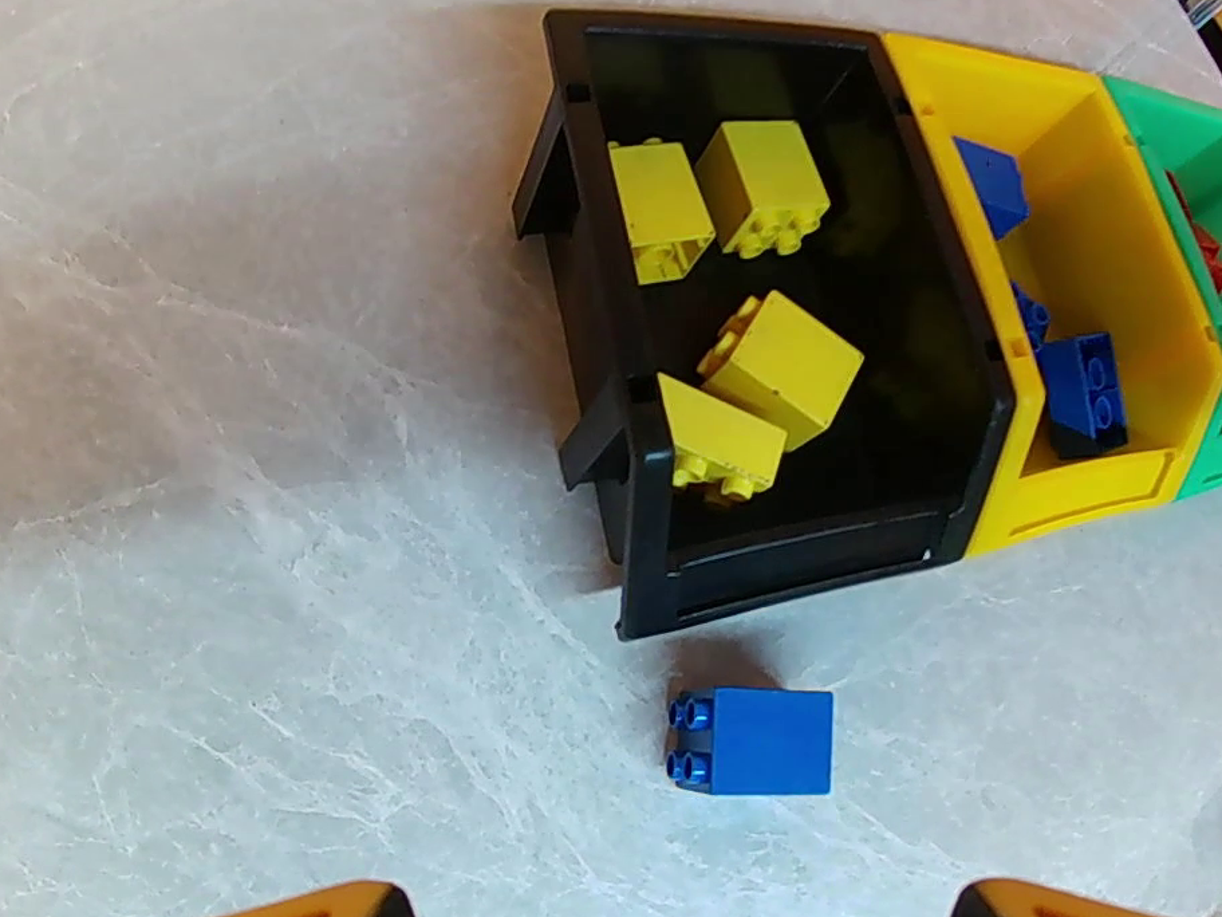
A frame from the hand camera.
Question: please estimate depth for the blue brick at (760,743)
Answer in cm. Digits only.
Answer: 25.1

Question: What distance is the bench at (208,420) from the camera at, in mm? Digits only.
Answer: 255

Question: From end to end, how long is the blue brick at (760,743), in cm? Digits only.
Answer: 4.9

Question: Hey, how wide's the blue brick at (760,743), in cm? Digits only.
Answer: 3.2

